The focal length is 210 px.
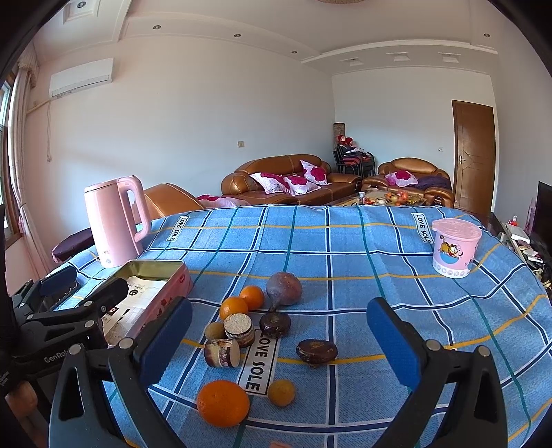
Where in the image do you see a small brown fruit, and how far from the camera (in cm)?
(214, 329), 22.3 cm

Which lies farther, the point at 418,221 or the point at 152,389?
the point at 418,221

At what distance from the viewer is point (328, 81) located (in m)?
3.662

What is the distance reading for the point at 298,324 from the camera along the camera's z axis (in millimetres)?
252

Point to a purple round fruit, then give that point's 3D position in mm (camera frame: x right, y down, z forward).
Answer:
(284, 289), at (8, 68, 267)

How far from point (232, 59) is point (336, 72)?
251.5cm

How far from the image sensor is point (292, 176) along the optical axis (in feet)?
9.222

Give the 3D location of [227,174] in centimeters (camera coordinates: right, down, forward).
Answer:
(-68.3, -84.4, 271.3)

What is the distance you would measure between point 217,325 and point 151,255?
1.131ft

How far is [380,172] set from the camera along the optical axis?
3.444m

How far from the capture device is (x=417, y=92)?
2637 millimetres

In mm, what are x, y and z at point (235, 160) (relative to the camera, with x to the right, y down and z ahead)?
(-590, -1063, 2748)

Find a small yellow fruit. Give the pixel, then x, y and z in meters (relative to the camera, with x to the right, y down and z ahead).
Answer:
[281, 392], at (0.003, 0.138, 0.151)

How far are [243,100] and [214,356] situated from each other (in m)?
3.192

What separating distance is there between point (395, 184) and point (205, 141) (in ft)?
9.262

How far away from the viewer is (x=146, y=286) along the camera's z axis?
13.44 inches

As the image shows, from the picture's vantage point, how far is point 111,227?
40.2 centimetres

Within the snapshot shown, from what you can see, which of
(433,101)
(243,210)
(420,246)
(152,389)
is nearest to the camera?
(152,389)

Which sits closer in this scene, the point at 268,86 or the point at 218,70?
the point at 218,70

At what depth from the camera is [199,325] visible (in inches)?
10.05
